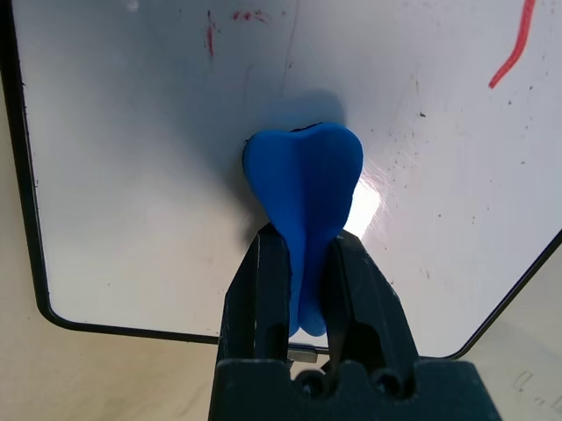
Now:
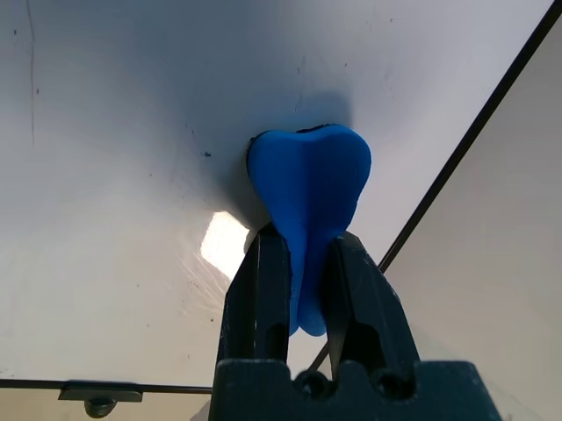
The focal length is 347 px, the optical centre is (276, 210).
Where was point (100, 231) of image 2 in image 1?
[218, 236]
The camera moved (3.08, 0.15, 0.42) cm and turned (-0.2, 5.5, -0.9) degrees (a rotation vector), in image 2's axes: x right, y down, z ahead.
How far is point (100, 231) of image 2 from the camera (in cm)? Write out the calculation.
Match in image 1: (218, 236)
Lens distortion: small
With the camera's turn undone = (218, 236) rotated by (0.2, -5.5, 0.9) degrees = (183, 234)
Parallax in x = 183 - 100 = 83 px
Pixels from centre = 183 - 276 = -93 px
Depth = (focal length * move right - pixels from centre * move ahead) / parallax = (347 * 3.08 - (-93) * 0.42) / 83 = (1068.76 - (-39.06)) / 83 = 1107.82 / 83 = 13.3 cm
